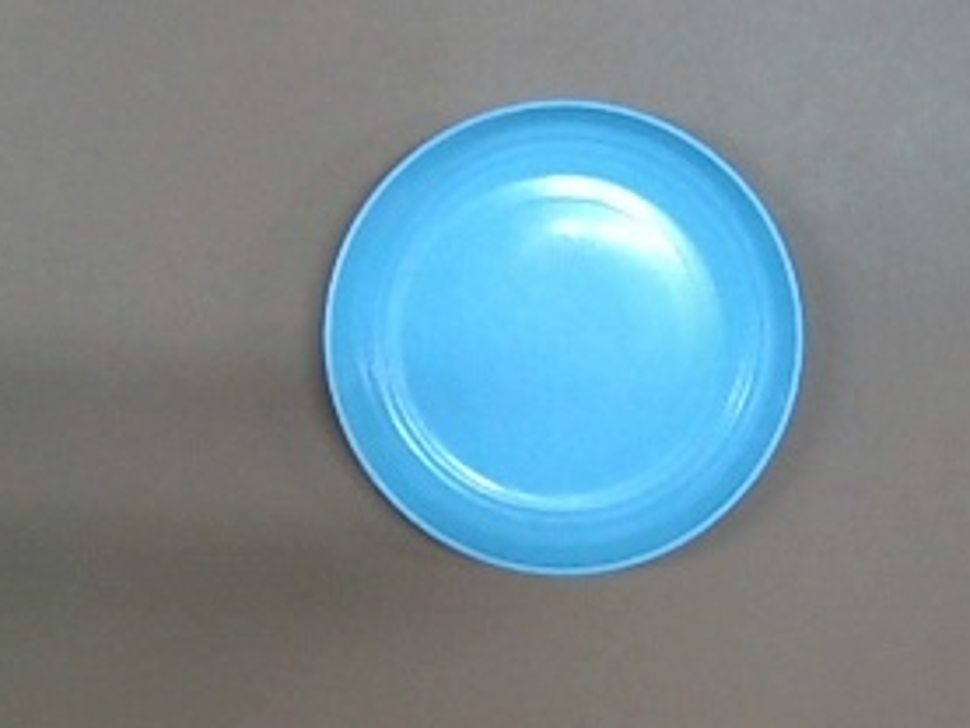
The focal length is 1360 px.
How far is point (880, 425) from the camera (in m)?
0.587
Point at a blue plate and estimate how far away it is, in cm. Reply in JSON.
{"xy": [562, 299], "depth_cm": 57.5}
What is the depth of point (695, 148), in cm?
55.7
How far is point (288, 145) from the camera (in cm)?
57.8
